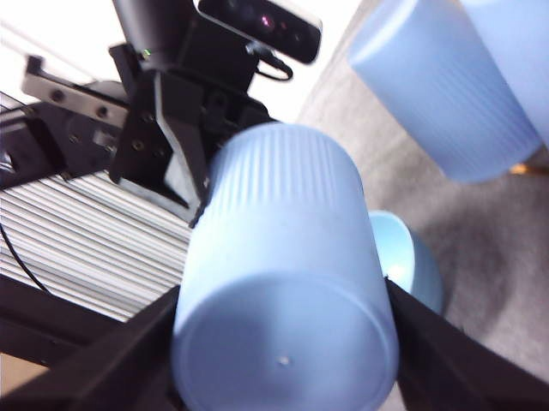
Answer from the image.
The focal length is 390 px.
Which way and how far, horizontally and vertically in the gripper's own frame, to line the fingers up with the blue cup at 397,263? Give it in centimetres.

Right: 9.0 centimetres and down: 8.0 centimetres.

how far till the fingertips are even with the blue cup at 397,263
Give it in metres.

0.160 metres.

